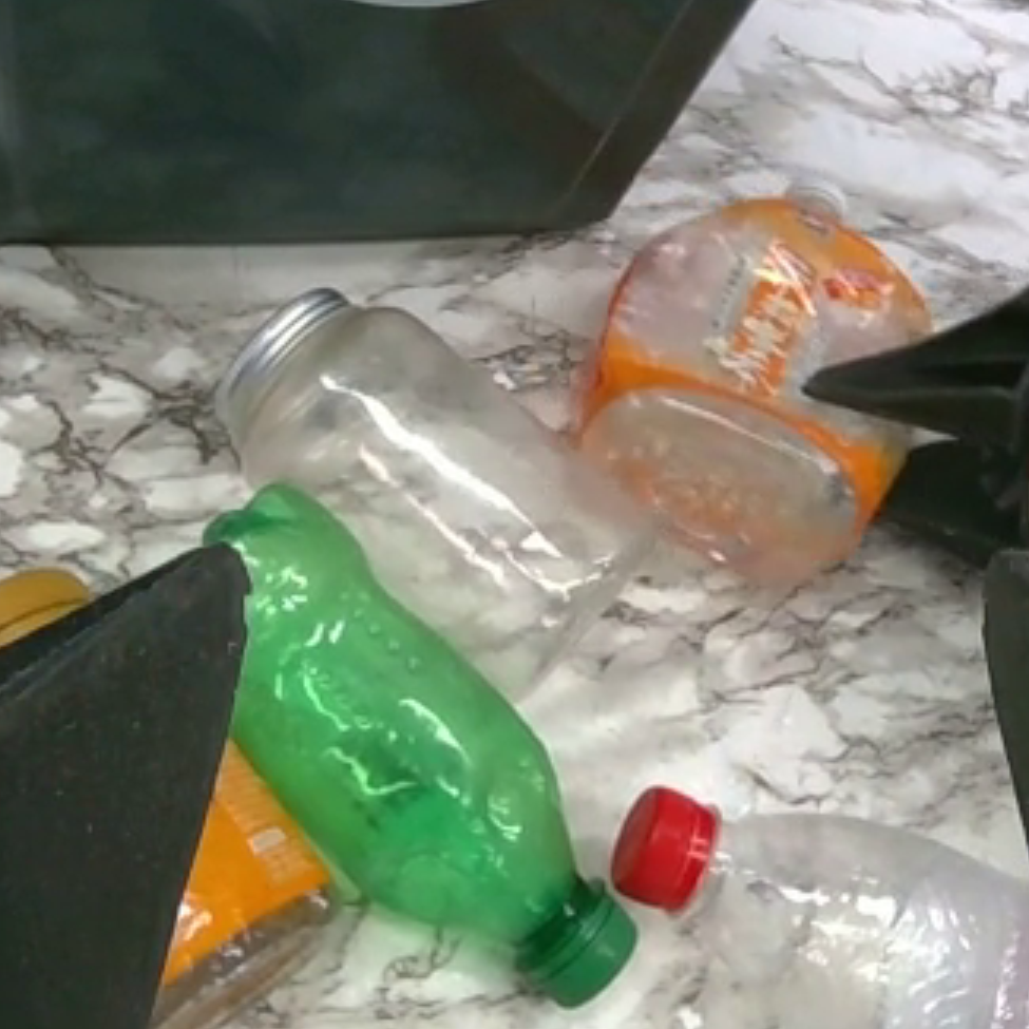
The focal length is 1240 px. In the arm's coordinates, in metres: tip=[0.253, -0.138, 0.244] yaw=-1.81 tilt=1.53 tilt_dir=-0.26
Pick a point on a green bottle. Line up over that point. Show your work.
Green bottle: pixel (416, 780)
Going straight down, the gripper lands at: (297, 996)
Gap right in the picture ≈ 0.015 m
Gap up in the picture ≈ 0.042 m
Picture right, in the arm's axes = (cos(yaw), sin(yaw)) = (cos(-1.81), sin(-1.81)) = (-0.237, -0.972)
Picture up, in the arm's axes = (-sin(yaw), cos(yaw)) = (0.972, -0.237)
Move = gap right * picture right + gap up * picture up = 0.015 * (-0.237, -0.972) + 0.042 * (0.972, -0.237) = (0.037, -0.025) m
Target = tip + move = (0.253, -0.138) + (0.037, -0.025) = (0.290, -0.163) m
Distance to move = sqrt(0.037^2 + (-0.025)^2) = 0.045 m
Lined up to begin with (within 0.02 m)? 0.045 >= 0.02, so no
